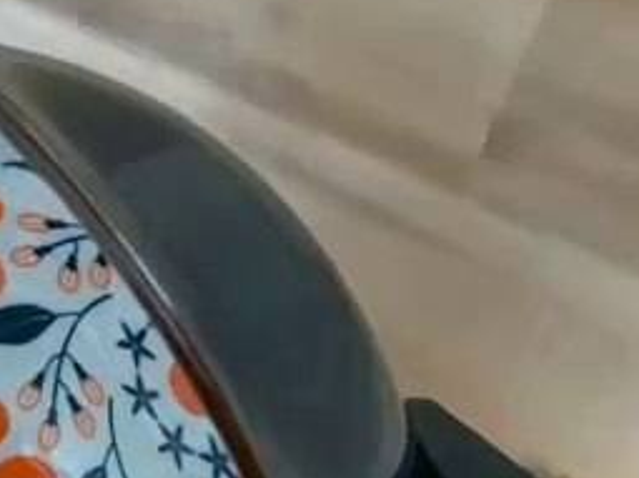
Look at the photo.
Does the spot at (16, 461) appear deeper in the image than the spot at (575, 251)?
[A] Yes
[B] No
B
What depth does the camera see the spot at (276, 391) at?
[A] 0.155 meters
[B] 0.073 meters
B
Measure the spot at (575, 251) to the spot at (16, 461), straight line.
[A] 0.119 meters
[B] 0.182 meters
A
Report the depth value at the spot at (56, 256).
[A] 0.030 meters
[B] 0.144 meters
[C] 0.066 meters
B
